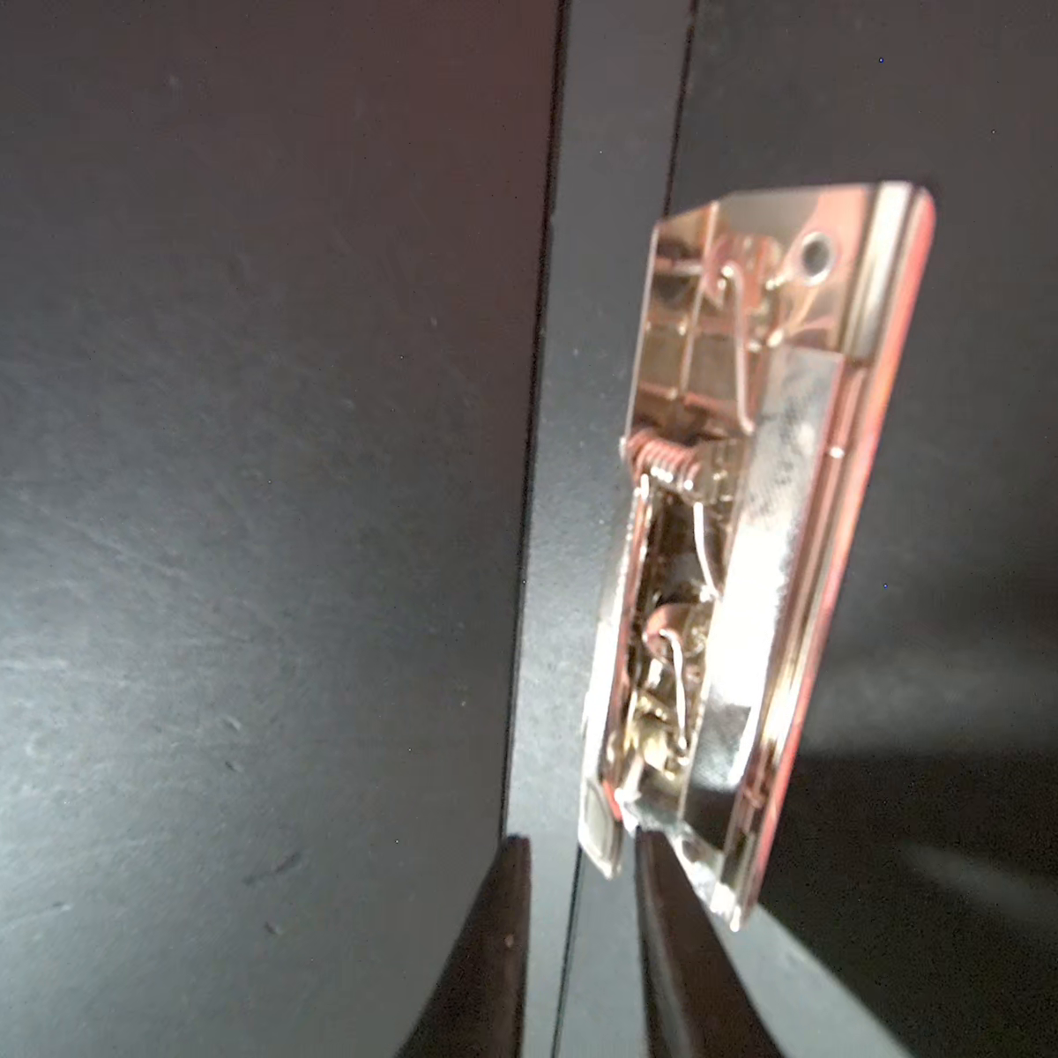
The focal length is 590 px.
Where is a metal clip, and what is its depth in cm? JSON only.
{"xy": [779, 295], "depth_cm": 7.3}
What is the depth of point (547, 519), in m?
0.109
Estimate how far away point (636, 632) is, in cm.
9.8
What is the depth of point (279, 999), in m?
0.128
